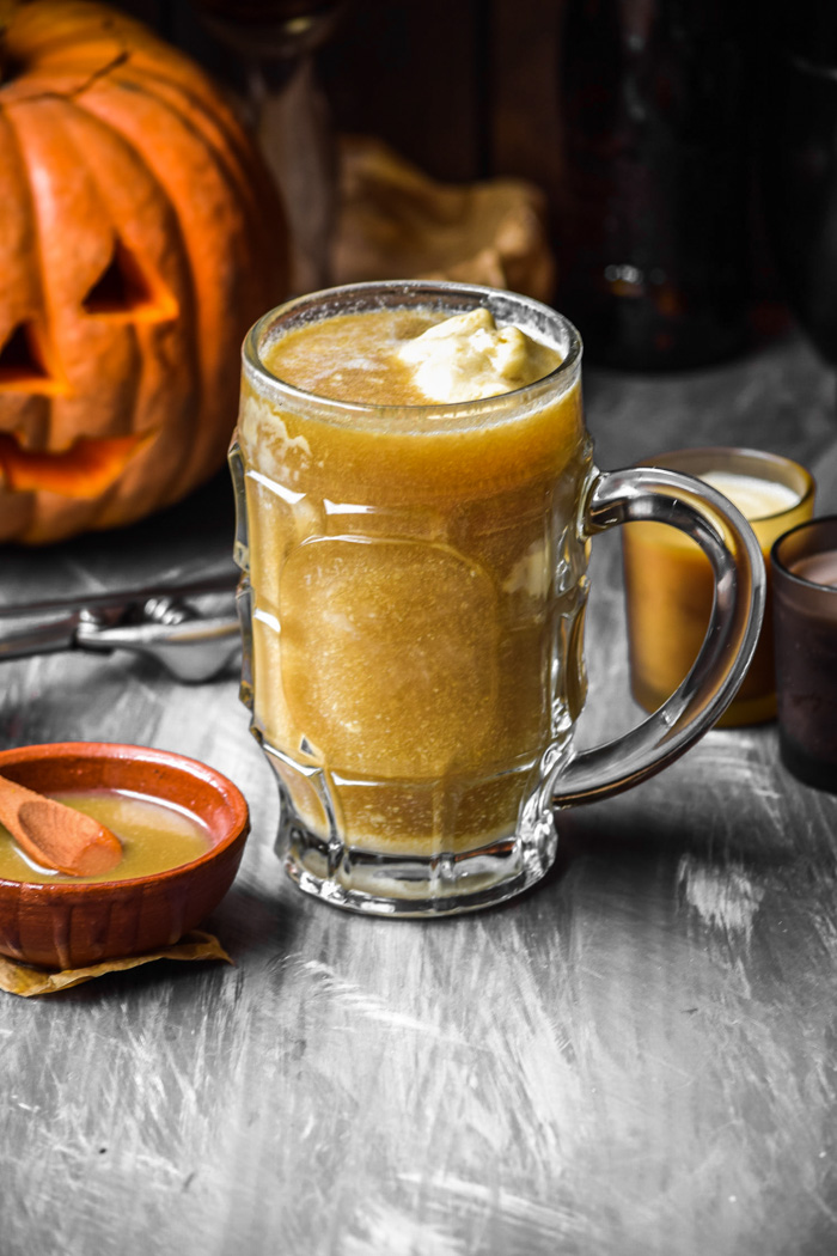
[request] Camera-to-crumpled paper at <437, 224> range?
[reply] 1011 mm
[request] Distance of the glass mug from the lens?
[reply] 587 mm
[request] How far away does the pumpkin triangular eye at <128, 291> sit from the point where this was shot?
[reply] 801 mm
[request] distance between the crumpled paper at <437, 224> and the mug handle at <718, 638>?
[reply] 439 mm
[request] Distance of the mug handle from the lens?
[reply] 613 mm
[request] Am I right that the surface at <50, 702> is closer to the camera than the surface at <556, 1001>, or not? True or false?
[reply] false
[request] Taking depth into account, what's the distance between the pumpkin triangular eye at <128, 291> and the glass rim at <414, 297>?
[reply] 190 mm
